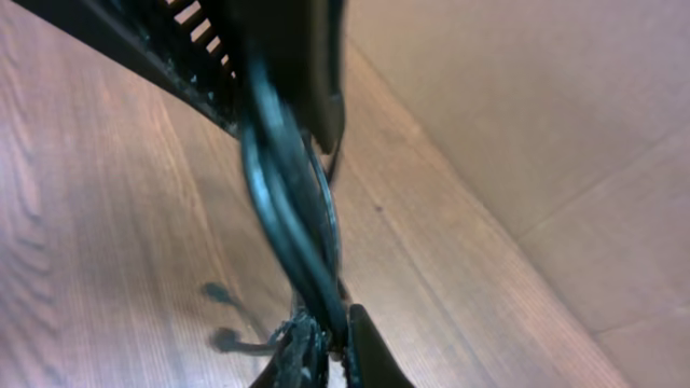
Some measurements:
**Question:** Along the viewing direction, how far away is point column 467, row 143? A rough figure will do. Don't use digits.
**Answer:** five hundred thirty-seven millimetres

**Question:** Along the viewing direction, how far away is point column 237, row 95? A rough figure will do. Don't use digits.
**Answer:** eighty-one millimetres

**Question:** Please compare point column 202, row 37 and point column 42, row 88 and say which is nearer to the camera.
**Answer:** point column 202, row 37

